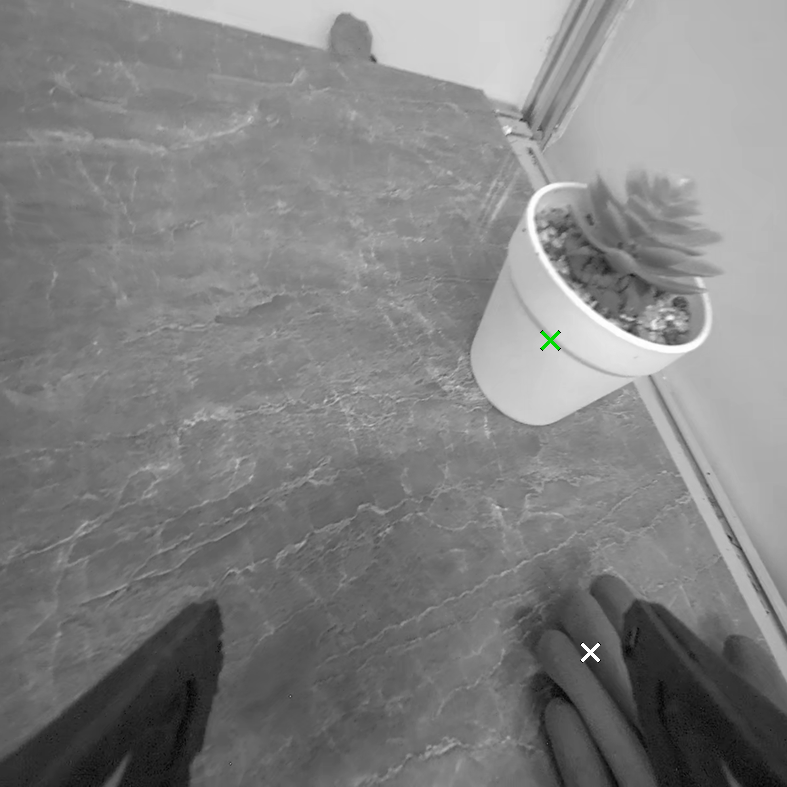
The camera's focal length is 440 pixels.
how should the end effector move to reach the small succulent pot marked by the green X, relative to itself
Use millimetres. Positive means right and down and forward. [56, -19, 115]
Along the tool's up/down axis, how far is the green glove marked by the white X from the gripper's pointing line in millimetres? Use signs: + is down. 74
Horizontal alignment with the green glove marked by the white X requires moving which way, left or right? right
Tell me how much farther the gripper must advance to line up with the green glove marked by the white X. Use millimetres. 47
